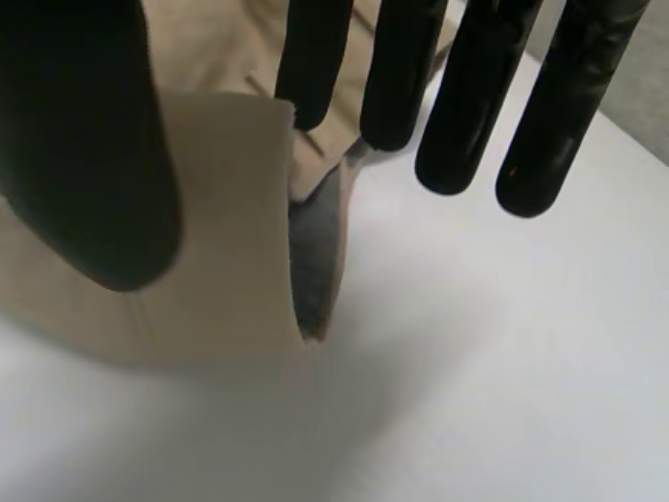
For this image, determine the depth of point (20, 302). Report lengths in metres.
Approx. 0.161 m.
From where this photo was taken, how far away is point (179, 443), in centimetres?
Approx. 16.0 cm.
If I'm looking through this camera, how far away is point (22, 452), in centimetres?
Approx. 14.0 cm.
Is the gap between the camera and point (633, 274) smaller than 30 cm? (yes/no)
No.
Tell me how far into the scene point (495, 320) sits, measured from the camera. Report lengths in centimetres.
Approx. 26.5 cm.
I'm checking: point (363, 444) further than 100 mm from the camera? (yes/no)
Yes.
